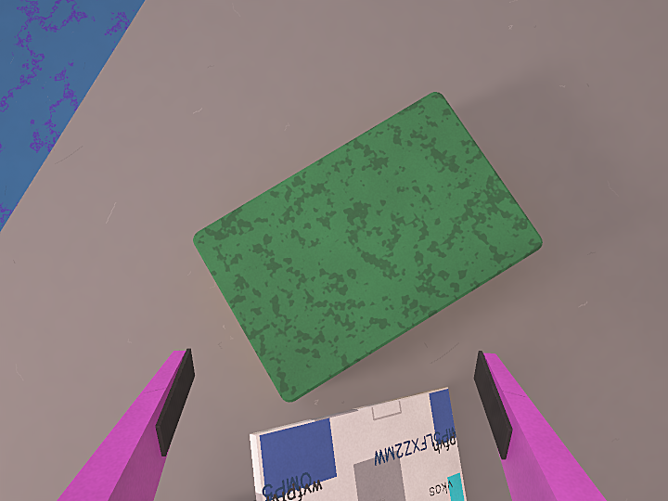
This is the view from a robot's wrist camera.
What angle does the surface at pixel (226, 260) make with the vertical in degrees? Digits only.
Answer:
90
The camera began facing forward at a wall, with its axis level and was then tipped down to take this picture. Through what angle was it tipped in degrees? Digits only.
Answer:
81
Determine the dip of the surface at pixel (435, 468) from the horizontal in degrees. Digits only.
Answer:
36
